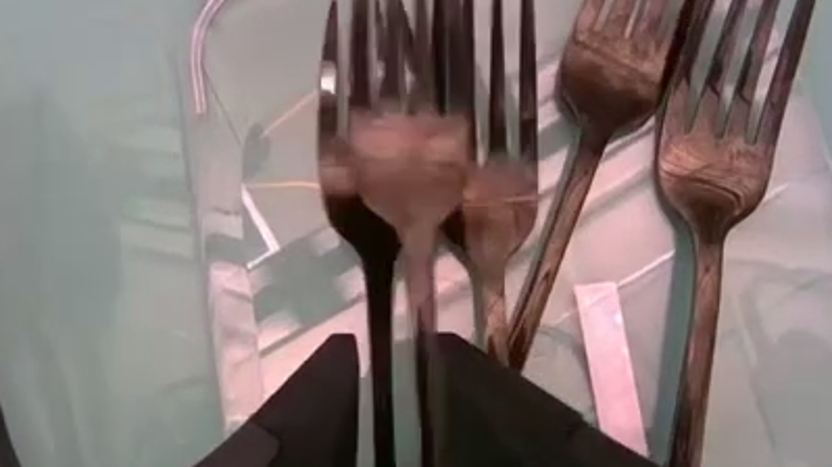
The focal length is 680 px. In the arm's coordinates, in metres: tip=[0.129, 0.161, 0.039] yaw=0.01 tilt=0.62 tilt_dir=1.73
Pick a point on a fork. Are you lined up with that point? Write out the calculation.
Fork: at (718, 155)
Where the gripper would land if lowered vertically: (393, 377)
Gap right in the image ≈ 0.077 m
Gap up in the image ≈ 0.050 m
Image right, in the arm's axes = (cos(yaw), sin(yaw)) = (cos(0.01), sin(0.01)) = (1.000, 0.010)
Image up, in the arm's axes = (-sin(yaw), cos(yaw)) = (-0.010, 1.000)
Move = gap right × image right + gap up × image up = 0.077 × (1.000, 0.010) + 0.050 × (-0.010, 1.000) = (0.076, 0.051) m
Goal = tip + move = (0.129, 0.161) + (0.076, 0.051) = (0.205, 0.212) m
Distance to move = √(0.076² + 0.051²) = 0.092 m
Lined up (within 0.02 m)? 0.092 ≥ 0.02, so no
